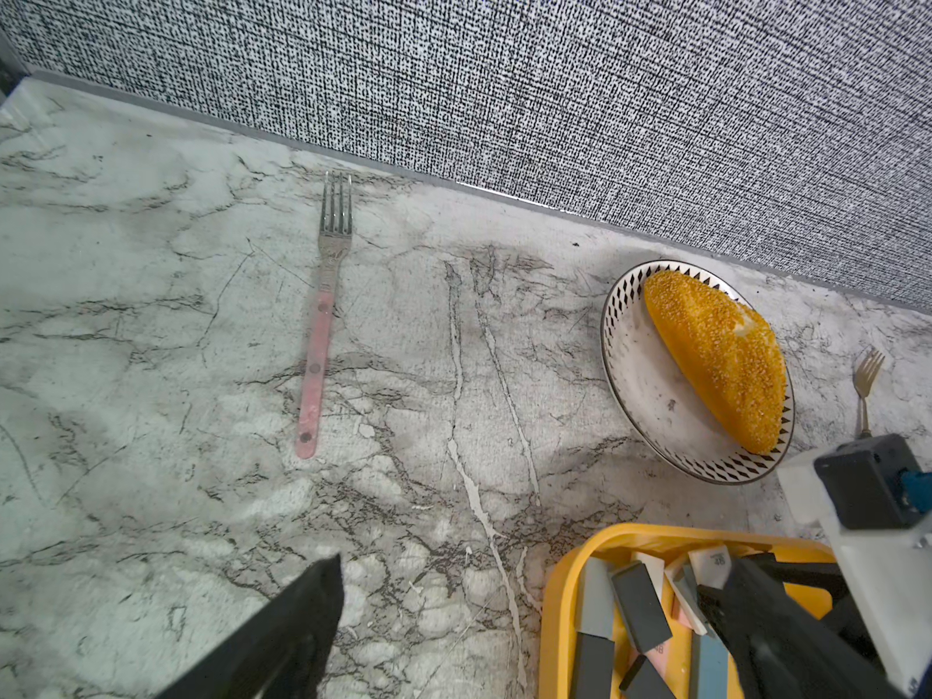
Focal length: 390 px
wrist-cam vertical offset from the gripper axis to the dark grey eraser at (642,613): 16.5 cm down
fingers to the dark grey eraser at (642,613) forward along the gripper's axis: 9.3 cm
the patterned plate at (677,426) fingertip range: 28.3 cm
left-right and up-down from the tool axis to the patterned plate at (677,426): 13.4 cm right / 11.9 cm down
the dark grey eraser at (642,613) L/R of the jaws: Right
